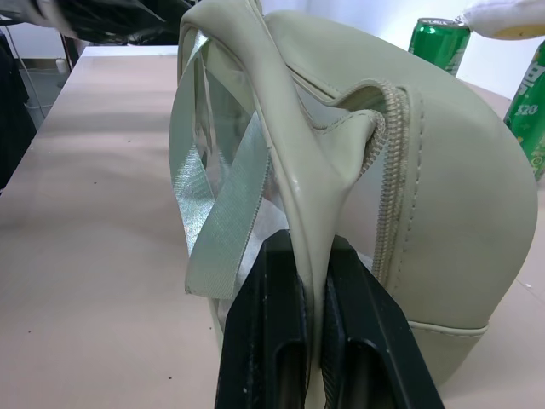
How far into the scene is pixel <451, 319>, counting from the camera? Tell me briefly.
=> From the viewpoint of this photo, pixel <451, 319> is 0.105 metres away.
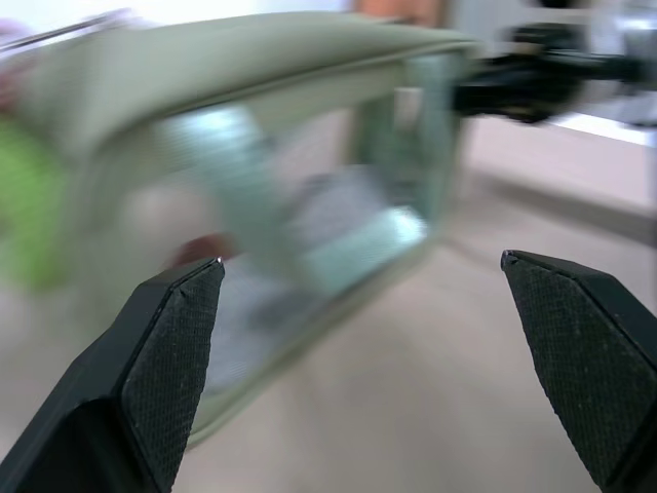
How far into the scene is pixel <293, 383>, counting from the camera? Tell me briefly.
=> From the viewpoint of this photo, pixel <293, 383> is 0.211 metres away.
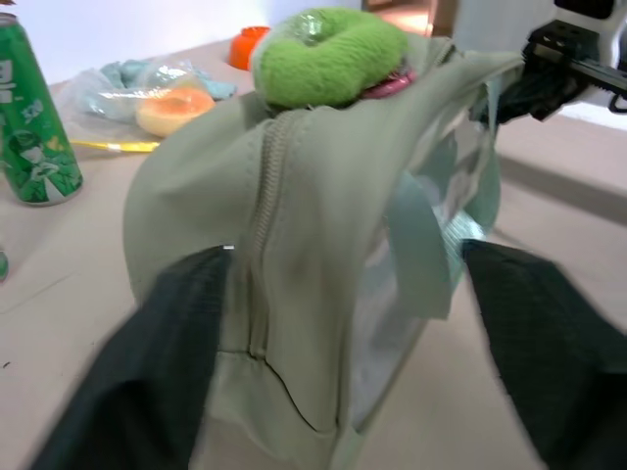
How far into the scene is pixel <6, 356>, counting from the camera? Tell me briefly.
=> From the viewpoint of this photo, pixel <6, 356> is 0.221 metres away.
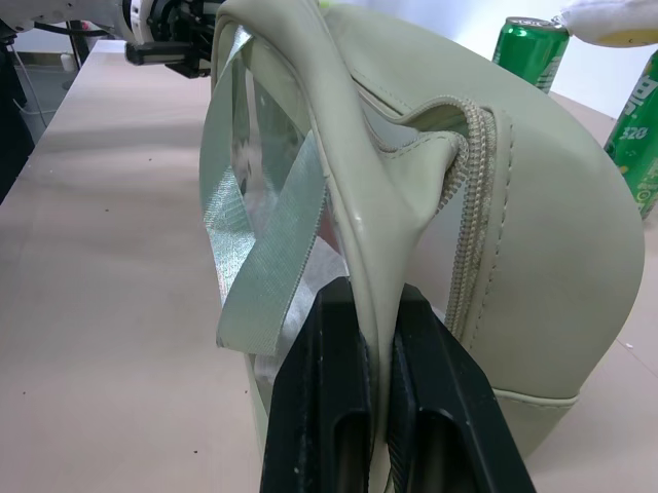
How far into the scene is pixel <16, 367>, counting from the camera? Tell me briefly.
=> From the viewpoint of this photo, pixel <16, 367> is 0.198 metres away.
